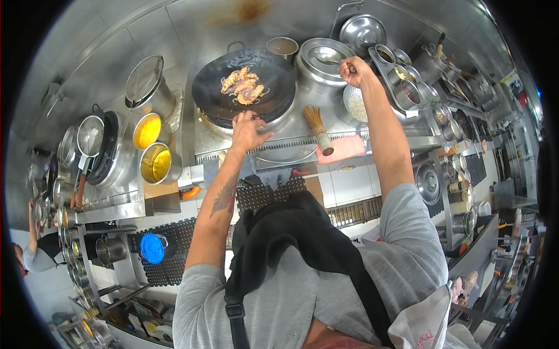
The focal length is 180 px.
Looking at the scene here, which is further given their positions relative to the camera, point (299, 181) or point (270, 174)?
point (299, 181)

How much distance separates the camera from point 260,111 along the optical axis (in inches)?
30.11

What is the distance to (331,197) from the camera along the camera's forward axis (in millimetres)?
1522

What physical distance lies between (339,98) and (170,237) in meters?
1.74

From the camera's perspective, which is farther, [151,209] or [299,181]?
[299,181]

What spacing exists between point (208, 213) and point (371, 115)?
45.1 centimetres

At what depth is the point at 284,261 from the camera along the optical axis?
291 mm

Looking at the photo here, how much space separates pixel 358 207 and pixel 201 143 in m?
1.39

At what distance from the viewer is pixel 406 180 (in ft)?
0.94

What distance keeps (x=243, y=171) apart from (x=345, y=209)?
1139mm

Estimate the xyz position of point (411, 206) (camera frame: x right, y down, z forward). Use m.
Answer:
(0.226, 0.043, 0.239)

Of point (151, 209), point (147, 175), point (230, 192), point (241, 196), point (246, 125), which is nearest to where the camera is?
point (230, 192)

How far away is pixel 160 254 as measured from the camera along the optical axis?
1104 mm

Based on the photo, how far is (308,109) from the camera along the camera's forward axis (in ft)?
2.63

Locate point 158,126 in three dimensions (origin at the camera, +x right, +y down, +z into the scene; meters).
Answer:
(-0.534, -0.240, 0.635)

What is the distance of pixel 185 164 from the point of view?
73.9 cm

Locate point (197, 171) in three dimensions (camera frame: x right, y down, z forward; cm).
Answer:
(-34.6, -4.0, 70.6)

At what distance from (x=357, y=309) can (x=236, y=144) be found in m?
0.47

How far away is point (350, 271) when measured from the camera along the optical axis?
22.1 centimetres

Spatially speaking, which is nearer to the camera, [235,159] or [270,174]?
[235,159]

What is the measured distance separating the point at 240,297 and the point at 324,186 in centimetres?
140.0

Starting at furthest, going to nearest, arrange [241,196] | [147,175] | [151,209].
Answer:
[241,196] → [151,209] → [147,175]

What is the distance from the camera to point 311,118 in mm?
779
